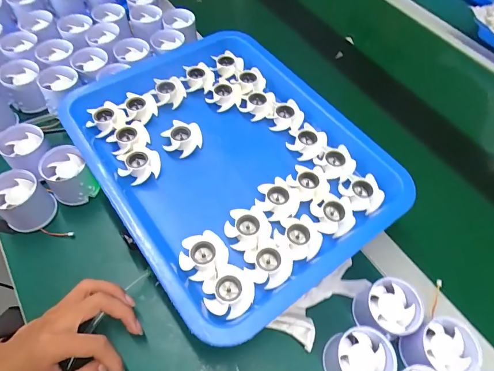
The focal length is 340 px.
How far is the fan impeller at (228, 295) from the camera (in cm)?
30.6
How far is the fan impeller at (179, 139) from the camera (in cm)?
39.4
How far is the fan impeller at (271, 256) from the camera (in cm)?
32.5
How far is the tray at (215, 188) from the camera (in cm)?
38.8
